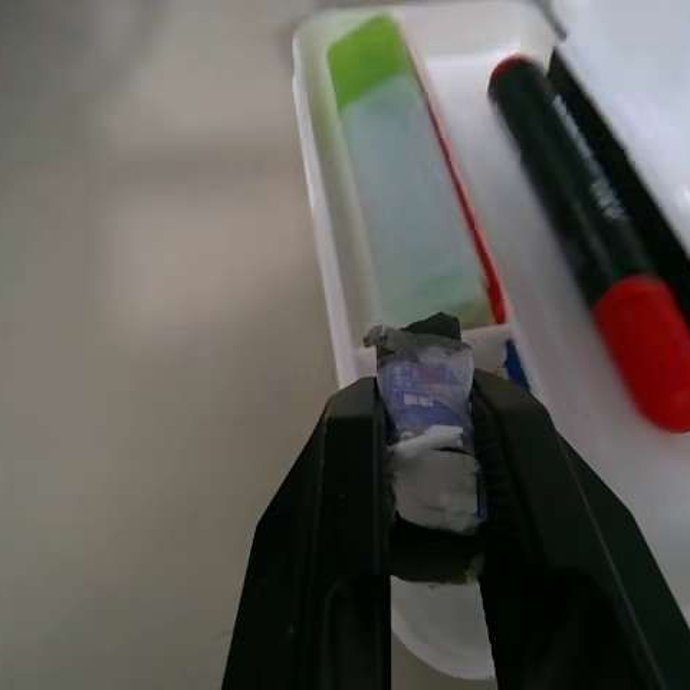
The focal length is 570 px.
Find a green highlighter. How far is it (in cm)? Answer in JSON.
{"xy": [421, 245], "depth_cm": 14.7}
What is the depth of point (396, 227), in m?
0.153
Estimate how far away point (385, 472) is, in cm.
7.0
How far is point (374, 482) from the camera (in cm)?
6.5
